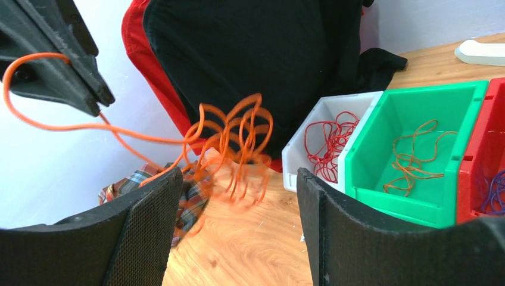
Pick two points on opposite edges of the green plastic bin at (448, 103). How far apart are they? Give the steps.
True span ≈ 11.8 cm
Opposite edges: (361, 131), (462, 155)
Apparent span = √((462 - 361)² + (155 - 131)²) = 104 px
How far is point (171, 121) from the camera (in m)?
0.783
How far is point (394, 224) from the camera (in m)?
0.069
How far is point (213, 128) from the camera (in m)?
0.406
